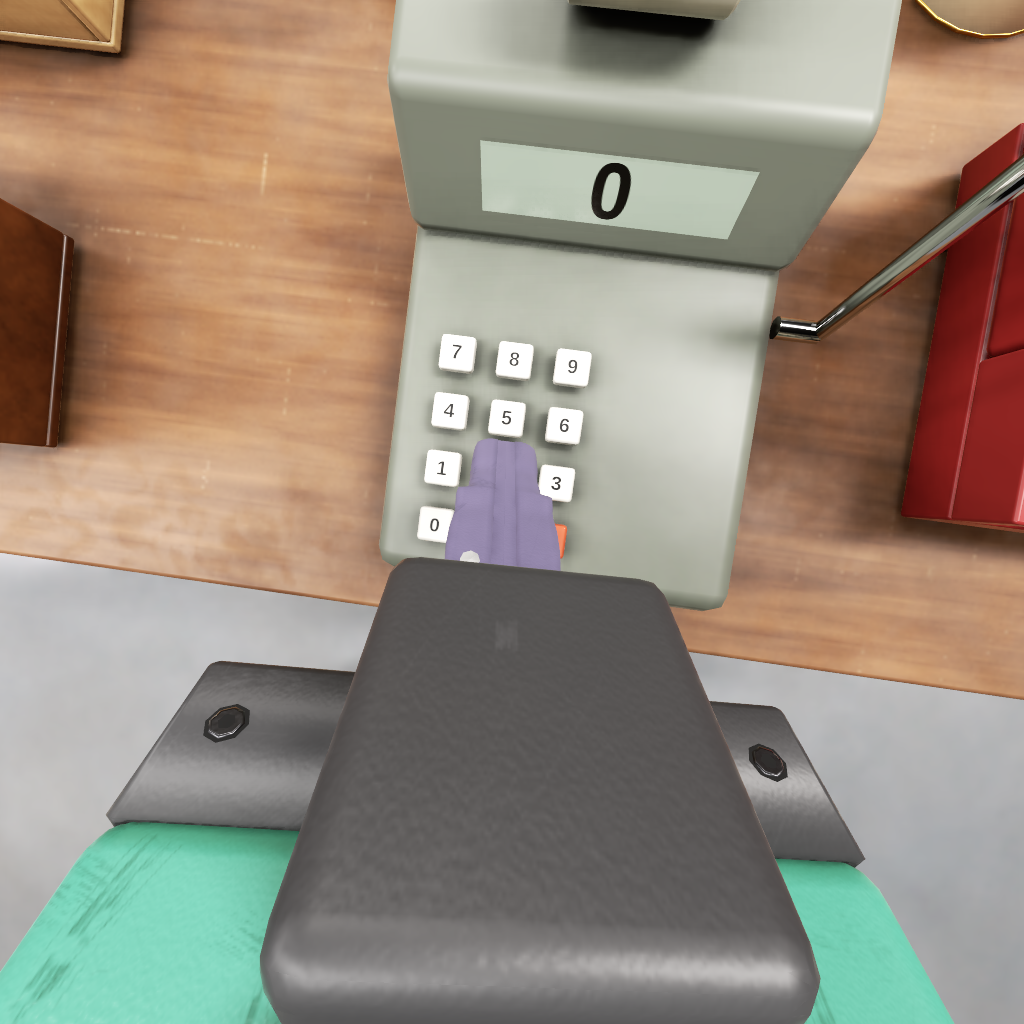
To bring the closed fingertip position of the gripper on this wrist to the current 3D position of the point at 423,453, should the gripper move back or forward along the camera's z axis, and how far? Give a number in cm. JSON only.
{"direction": "forward", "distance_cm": 7.9}

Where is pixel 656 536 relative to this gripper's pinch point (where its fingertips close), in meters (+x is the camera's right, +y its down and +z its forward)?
(0.081, 0.032, 0.077)

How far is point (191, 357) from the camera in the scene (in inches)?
12.17

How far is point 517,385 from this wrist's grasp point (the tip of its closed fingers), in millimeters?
90

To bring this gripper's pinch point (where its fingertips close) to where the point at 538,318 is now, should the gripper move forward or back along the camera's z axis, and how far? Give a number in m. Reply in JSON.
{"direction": "forward", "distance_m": 0.074}

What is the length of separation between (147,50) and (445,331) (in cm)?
29.9

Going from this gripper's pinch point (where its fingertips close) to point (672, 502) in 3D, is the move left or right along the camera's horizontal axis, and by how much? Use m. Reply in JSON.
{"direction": "right", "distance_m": 0.089}

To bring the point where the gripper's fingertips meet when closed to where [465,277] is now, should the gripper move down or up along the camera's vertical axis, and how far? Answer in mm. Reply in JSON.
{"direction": "up", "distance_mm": 106}

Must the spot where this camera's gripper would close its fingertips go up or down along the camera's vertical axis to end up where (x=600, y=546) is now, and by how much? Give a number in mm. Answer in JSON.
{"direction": "down", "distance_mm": 37}

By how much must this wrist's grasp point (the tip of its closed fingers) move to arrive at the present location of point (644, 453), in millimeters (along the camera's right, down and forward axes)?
(74, -13, 75)

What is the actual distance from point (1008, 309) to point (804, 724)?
1235mm

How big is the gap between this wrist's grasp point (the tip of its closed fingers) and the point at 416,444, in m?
0.095

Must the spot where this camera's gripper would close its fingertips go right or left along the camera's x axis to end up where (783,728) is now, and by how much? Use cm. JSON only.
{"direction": "right", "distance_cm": 4.1}

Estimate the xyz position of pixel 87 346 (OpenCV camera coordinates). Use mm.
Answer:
(-291, -113, 311)

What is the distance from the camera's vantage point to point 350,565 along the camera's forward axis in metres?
0.312

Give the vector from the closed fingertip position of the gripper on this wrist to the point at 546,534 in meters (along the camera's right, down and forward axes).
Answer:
(0.012, 0.024, -0.053)

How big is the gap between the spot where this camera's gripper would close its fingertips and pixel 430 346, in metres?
0.111

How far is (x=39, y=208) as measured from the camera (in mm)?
308

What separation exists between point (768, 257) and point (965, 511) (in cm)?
17.6

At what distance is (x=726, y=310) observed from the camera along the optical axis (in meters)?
0.238
